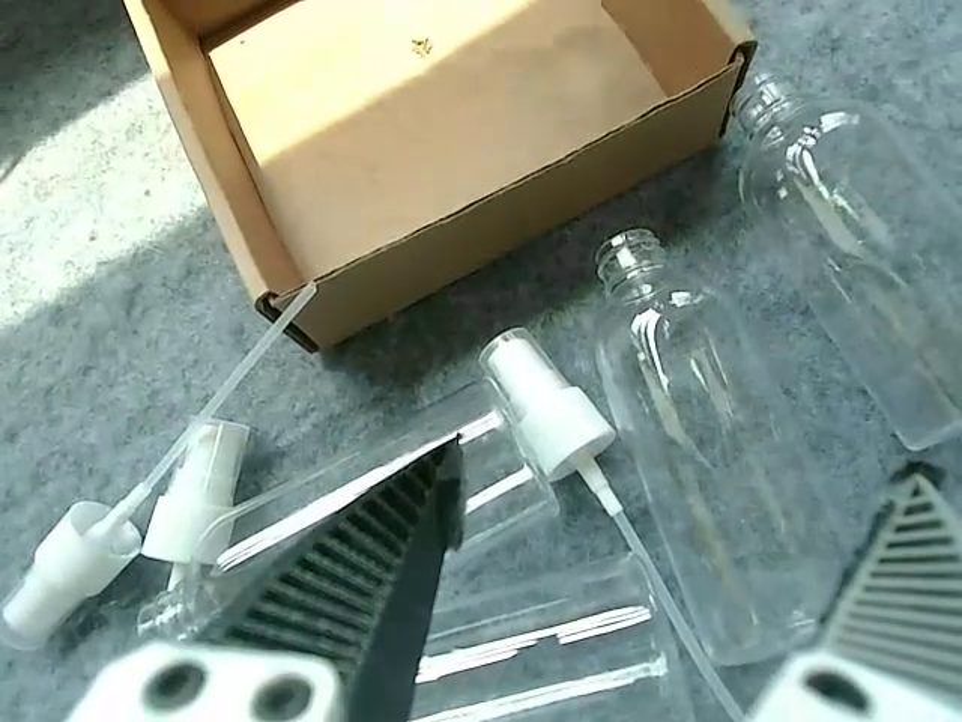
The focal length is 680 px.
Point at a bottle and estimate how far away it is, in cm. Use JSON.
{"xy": [863, 226], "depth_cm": 20.4}
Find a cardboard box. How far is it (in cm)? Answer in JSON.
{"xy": [379, 146], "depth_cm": 24.1}
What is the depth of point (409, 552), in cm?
10.5
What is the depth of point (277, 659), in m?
0.079
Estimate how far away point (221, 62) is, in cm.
26.4
